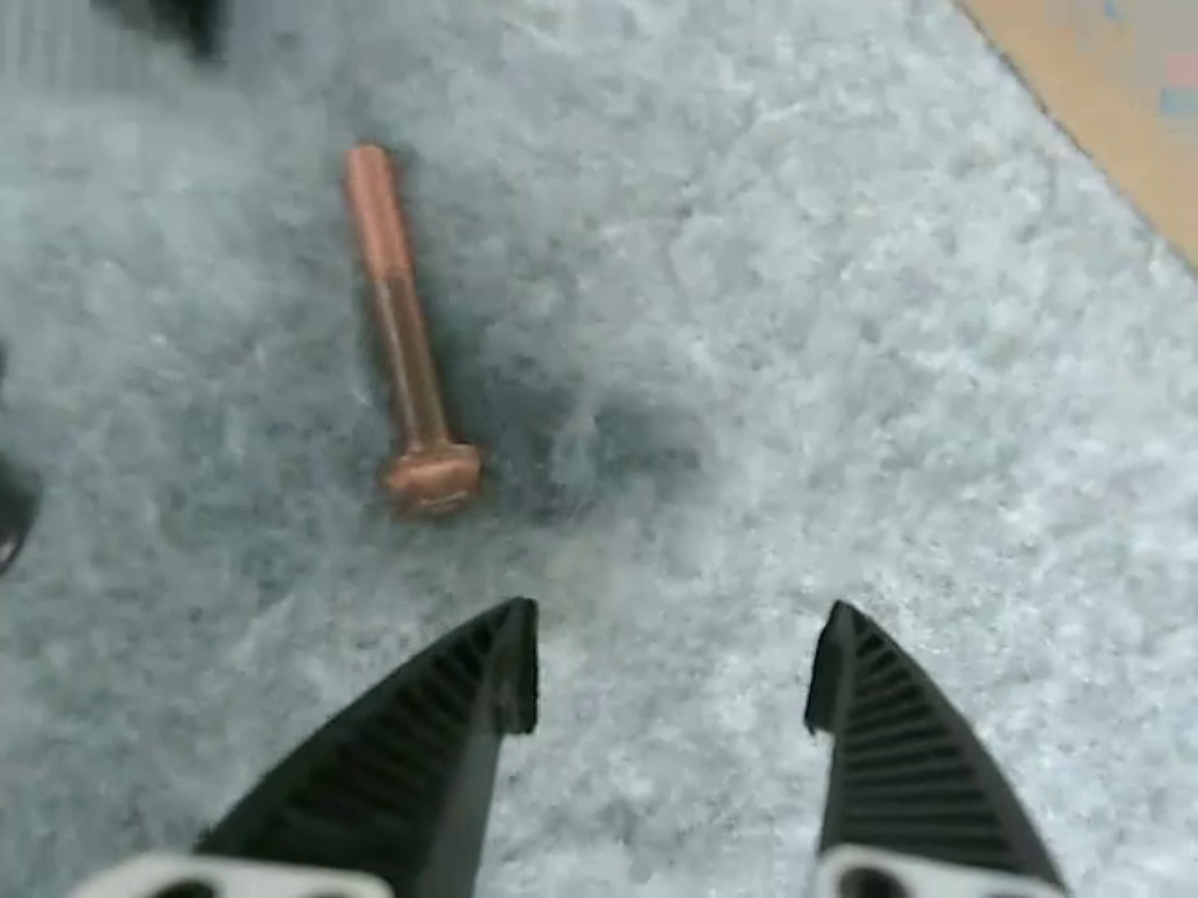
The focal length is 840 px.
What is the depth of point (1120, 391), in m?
0.171
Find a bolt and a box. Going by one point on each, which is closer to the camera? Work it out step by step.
Bolt: at (403, 328), depth ≈ 15.5 cm
Box: at (1122, 83), depth ≈ 18.0 cm
Compare the depths: 15.5 < 18.0
Answer: bolt
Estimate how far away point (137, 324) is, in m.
0.152
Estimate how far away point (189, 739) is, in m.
0.146
